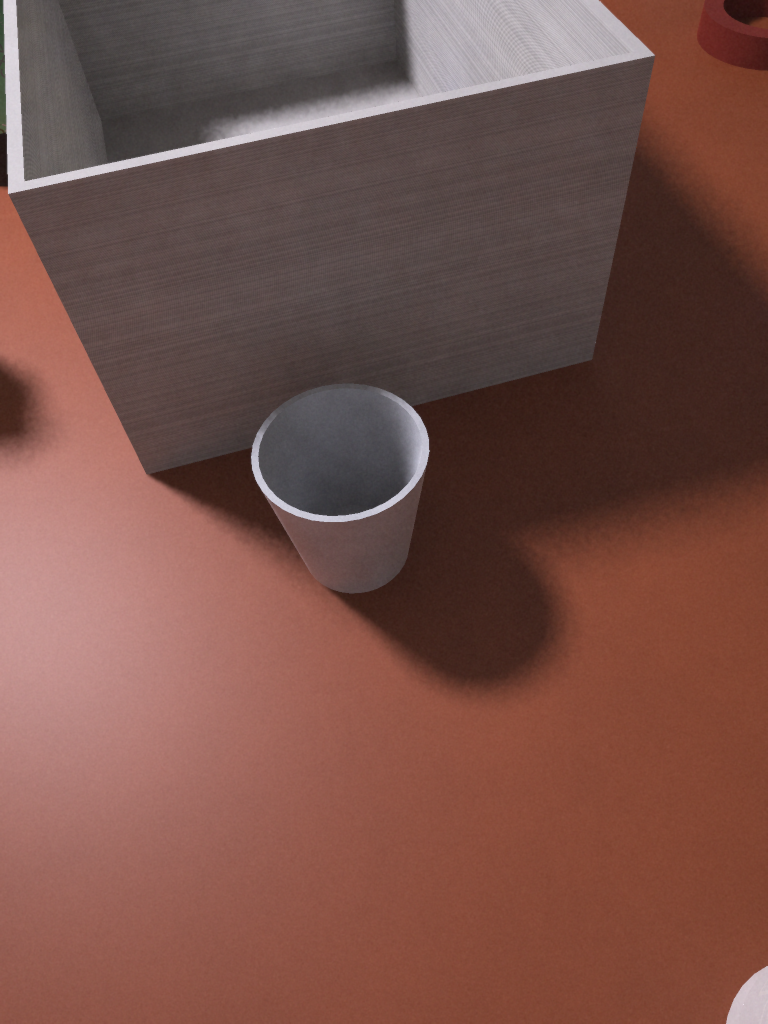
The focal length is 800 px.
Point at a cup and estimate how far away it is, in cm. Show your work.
Location: (342, 475)
Opposite edges: (304, 392), (404, 561)
Apparent span = √((404 − 304)² + (561 − 392)²) = 196 px
Actual span ≈ 9.1 cm
Depth = focal length × actual span ÷ apparent span = 800 × 9.1 ÷ 196 = 37.1 cm
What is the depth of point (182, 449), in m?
0.43
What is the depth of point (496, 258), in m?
0.39
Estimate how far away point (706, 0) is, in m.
0.66
